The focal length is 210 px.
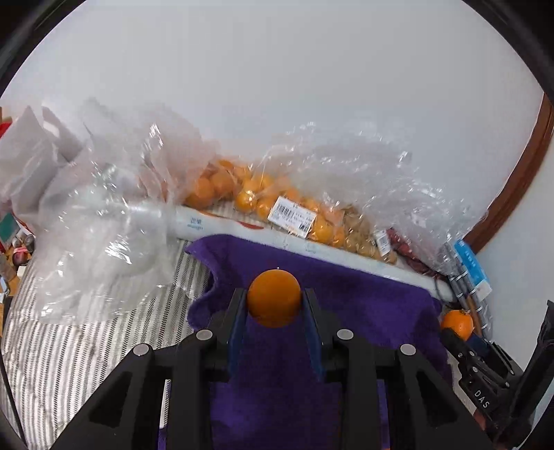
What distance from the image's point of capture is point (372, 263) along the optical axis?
26.7 cm

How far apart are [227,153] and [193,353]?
299mm

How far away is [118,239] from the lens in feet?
0.637

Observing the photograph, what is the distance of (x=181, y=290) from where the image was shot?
192 millimetres

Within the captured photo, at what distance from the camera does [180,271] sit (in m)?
0.204

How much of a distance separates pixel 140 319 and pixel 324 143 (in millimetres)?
329

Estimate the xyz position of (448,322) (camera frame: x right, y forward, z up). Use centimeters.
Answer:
(24.4, 20.6, -11.5)

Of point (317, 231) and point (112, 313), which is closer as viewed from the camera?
point (112, 313)

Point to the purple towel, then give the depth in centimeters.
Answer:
(363, 301), 25.1 centimeters

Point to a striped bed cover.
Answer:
(86,342)

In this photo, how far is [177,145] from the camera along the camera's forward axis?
17.1 cm

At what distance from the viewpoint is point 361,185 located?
12.64 inches

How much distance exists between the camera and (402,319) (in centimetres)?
24.7

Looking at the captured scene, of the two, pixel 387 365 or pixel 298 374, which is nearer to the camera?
pixel 387 365

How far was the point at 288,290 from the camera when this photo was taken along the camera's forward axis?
112 millimetres

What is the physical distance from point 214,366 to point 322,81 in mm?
337

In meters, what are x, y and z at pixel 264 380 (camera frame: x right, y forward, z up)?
(-0.008, 0.155, -0.122)

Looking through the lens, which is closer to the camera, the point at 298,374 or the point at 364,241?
the point at 298,374

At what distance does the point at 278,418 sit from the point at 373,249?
0.257 metres
